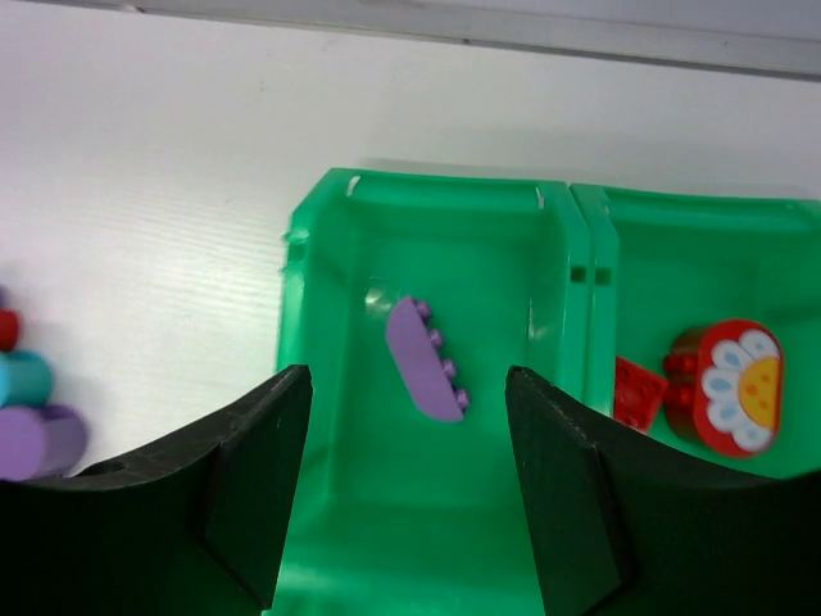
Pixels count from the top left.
The camera sees the red lego at [639, 388] at a depth of 0.24m.
The side offset from the fingertips to the red lego at [639, 388] works out to 0.11m to the right.
